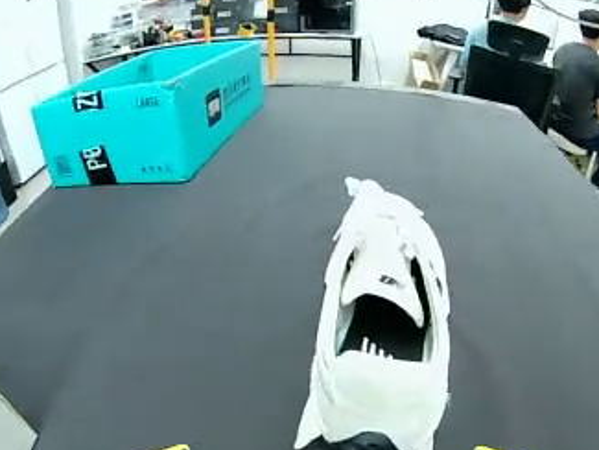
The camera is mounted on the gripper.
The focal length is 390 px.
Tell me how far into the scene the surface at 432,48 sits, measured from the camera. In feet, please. around 8.7 feet
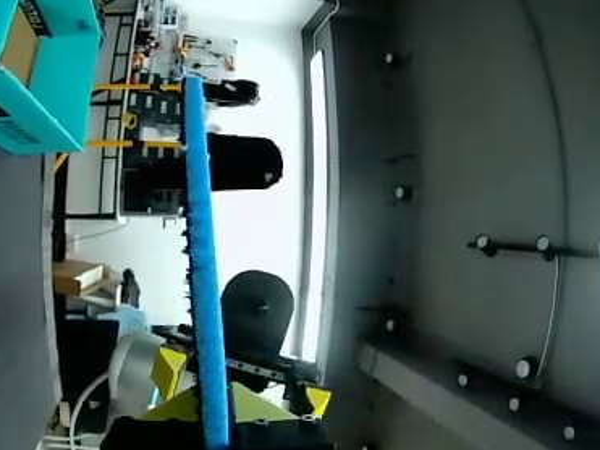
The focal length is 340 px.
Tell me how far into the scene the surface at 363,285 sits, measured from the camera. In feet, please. around 11.0 feet
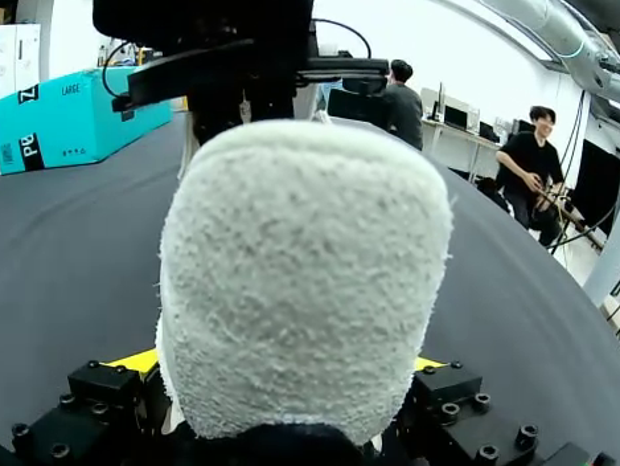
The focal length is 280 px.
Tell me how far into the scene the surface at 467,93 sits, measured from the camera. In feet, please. around 9.9 feet
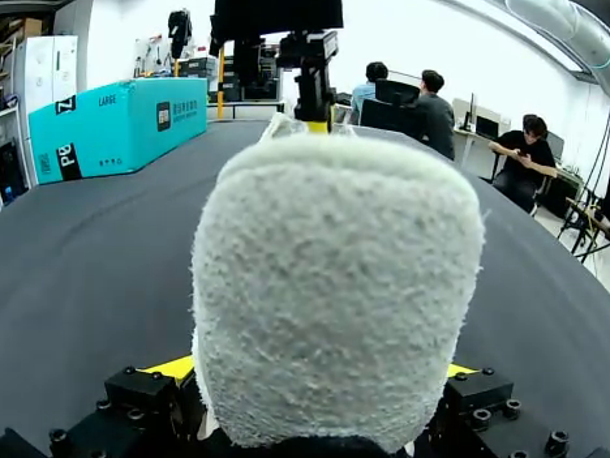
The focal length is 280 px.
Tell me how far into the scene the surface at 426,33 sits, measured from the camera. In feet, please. around 8.1 feet
